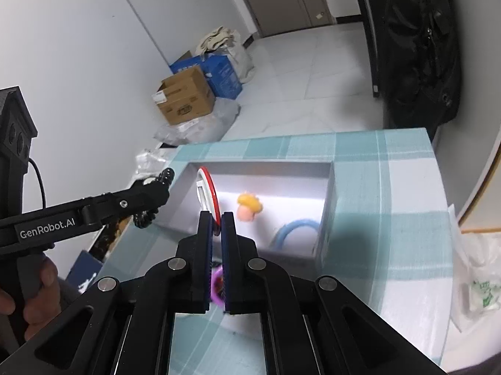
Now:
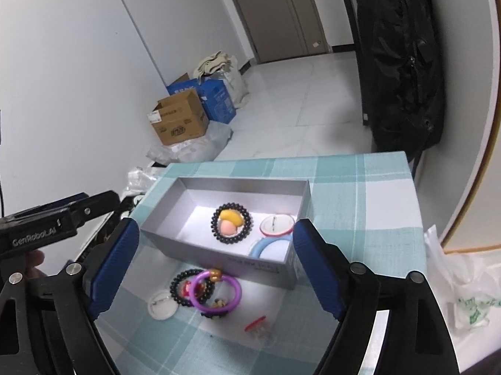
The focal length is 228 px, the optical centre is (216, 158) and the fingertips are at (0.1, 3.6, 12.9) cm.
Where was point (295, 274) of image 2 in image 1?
[321, 265]
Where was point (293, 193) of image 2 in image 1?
[316, 175]
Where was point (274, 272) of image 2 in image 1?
[300, 264]
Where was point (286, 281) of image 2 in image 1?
[313, 273]
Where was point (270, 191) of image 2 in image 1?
[291, 173]
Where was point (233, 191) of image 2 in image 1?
[250, 174]
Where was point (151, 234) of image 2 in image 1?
[164, 226]
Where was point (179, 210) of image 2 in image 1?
[192, 196]
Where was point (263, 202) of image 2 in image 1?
[283, 185]
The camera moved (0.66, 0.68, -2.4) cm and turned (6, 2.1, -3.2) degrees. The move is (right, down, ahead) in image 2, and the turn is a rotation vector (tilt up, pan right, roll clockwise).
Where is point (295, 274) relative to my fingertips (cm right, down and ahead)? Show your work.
Same point in image 1: (321, 265)
Lens distortion: large, but it mostly cancels out here
Corrected for the turn = (321, 265) rotated by (-6, -2.1, 3.2) degrees = (310, 300)
Disparity in y = 300 - 274 = 26 px
Pixels from centre = 300 - 158 = 142 px
Depth = (focal length * move down - pixels from centre * move ahead) / disparity = (228 * 0.68 - 142 * (-2.4)) / 26 = (155.04 - (-340.8)) / 26 = 495.84 / 26 = 19.1 cm
Right of the camera ~ 7.7 cm
Down from the camera ~ 11.1 cm
Offset = (right, down, depth) - fingertips = (7.7, 11.1, 19.1) - (0.1, 3.6, 12.9) = (7.6, 7.5, 6.2) cm
Between the fingers? no
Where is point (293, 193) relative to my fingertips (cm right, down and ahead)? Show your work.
Same point in image 1: (316, 175)
Lens distortion: too large to triangulate
Depth by eye ~ 23.9 cm
Right of the camera ~ 8.4 cm
Down from the camera ~ 3.8 cm
Offset = (right, down, depth) - fingertips = (8.4, 3.8, 23.9) - (0.1, 3.6, 12.9) = (8.3, 0.2, 11.0) cm
Between the fingers? no
